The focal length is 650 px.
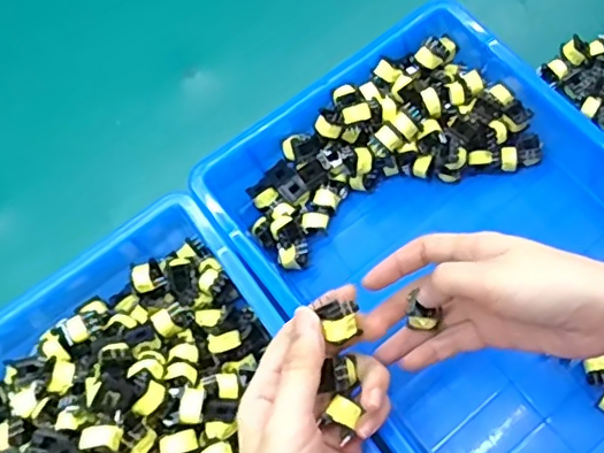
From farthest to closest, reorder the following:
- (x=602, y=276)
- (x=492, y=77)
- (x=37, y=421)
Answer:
(x=492, y=77)
(x=37, y=421)
(x=602, y=276)

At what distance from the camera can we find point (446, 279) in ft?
1.12

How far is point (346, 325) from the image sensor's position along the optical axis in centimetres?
33.5

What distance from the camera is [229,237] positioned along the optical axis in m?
0.46

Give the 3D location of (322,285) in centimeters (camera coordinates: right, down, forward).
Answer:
(1.7, 4.5, 50.2)

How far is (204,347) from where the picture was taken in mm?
452

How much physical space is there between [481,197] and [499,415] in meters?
0.16

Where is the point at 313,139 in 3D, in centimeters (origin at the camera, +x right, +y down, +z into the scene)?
(1.0, -6.5, 49.0)

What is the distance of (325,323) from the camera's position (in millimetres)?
336

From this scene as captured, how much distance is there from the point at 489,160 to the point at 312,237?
0.15 meters

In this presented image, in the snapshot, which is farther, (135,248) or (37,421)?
(135,248)

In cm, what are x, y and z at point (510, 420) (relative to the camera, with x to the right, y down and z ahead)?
(13.8, 12.9, 41.8)

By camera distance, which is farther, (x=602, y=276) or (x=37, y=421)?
(x=37, y=421)

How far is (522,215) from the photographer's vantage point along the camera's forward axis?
47.3 centimetres

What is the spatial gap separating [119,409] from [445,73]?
1.053 feet

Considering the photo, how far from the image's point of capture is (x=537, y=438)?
41.0 centimetres

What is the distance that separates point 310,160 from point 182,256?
0.384 feet

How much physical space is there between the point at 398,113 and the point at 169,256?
197mm

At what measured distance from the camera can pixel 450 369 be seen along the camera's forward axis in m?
0.44

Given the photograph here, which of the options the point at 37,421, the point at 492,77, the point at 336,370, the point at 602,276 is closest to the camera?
the point at 602,276

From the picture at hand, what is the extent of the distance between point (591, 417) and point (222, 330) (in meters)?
0.25

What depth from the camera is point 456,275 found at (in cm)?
33.5

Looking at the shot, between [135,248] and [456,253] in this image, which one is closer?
[456,253]
